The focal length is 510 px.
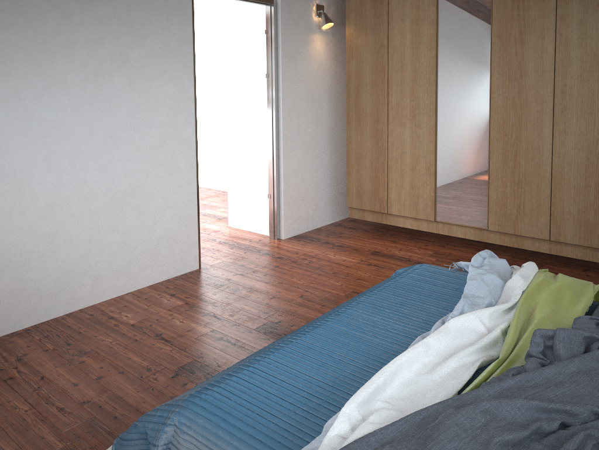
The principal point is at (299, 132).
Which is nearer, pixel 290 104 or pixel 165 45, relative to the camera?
pixel 165 45

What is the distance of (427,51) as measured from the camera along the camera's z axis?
4.14 m

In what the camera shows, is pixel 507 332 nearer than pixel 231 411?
No

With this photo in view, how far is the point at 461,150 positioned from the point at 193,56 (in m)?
2.18

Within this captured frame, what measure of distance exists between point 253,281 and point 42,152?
62.7 inches

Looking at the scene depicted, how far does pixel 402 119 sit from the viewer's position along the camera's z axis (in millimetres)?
4334

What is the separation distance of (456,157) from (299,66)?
1568 mm

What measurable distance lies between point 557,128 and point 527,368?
2392 mm

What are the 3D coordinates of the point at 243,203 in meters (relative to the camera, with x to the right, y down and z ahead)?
(-0.53, 0.67, 4.82)

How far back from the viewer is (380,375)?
1600 millimetres

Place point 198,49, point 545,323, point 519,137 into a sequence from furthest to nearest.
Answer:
point 198,49 → point 519,137 → point 545,323

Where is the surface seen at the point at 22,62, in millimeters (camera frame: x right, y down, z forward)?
(-1512, -377, 2787)

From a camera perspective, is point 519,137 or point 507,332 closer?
point 507,332

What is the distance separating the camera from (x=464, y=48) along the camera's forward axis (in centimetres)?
396

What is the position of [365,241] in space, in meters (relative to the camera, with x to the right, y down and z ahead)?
(0.57, 0.95, 4.44)

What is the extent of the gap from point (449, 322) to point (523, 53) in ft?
7.71

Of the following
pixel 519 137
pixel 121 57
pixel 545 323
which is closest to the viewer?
pixel 545 323

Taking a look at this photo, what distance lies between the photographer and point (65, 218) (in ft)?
9.86

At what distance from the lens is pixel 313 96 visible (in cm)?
475

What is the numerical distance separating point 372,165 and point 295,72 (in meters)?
1.08

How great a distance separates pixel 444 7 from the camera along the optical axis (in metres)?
4.04

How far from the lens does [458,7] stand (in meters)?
3.97

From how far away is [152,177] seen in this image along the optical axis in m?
3.45
